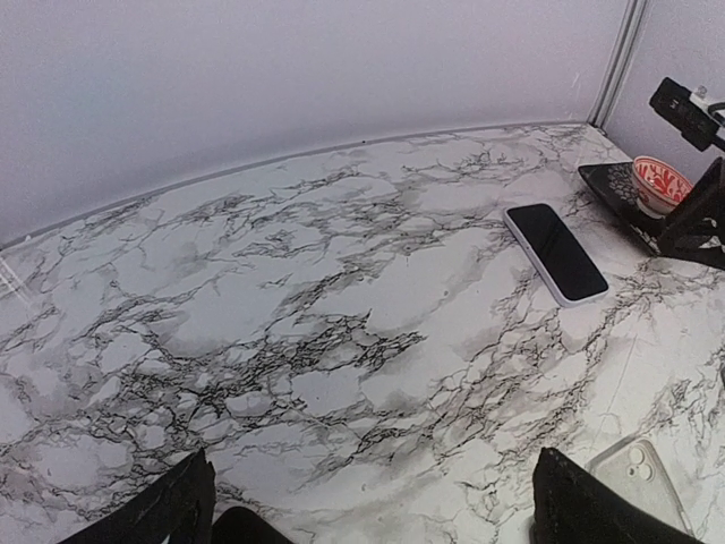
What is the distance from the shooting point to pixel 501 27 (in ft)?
1.60

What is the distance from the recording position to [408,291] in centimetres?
37.3

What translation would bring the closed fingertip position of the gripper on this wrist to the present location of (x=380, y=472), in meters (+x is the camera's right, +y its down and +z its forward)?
(0.007, 0.092, 0.172)

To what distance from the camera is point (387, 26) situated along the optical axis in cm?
44.5

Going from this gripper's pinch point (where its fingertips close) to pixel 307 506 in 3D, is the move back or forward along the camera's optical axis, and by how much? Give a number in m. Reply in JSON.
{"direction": "forward", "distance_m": 0.153}

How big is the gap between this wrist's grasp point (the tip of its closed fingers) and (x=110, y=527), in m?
0.07

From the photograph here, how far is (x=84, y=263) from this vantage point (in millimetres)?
384

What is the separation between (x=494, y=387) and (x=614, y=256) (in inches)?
10.23

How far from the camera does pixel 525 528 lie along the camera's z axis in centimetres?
23.2

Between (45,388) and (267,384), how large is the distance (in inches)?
9.63

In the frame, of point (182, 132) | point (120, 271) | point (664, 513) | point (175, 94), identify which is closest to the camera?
point (664, 513)

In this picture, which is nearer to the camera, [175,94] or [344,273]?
[344,273]

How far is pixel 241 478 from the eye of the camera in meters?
0.26

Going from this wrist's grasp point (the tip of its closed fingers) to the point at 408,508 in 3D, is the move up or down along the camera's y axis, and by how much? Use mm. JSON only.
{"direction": "down", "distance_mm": 115}

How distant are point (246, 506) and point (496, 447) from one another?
20.0 cm

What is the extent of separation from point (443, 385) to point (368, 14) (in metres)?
0.46

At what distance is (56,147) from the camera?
379 mm

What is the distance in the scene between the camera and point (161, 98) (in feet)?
1.33

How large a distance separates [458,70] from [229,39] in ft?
1.13

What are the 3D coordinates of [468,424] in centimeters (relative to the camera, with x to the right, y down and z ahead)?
(8.0, 11.8, 28.9)

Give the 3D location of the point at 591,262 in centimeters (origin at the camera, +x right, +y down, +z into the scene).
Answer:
(25.7, -2.0, 39.2)

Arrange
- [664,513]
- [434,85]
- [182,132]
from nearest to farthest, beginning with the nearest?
1. [664,513]
2. [182,132]
3. [434,85]

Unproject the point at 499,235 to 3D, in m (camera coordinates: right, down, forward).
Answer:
(0.152, -0.052, 0.430)

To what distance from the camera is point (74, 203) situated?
448mm

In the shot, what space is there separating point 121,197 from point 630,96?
3.140 feet

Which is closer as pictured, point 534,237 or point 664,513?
point 664,513
